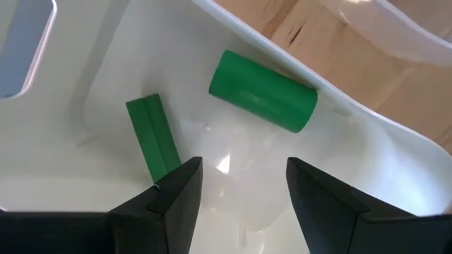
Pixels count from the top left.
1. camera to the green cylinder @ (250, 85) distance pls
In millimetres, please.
134 millimetres
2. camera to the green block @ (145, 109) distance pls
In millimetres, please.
149 millimetres
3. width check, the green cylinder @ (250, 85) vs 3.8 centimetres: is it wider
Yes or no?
no
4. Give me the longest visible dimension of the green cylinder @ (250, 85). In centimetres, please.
6.1 centimetres
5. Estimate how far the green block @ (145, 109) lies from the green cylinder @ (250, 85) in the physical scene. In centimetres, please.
7.0 centimetres
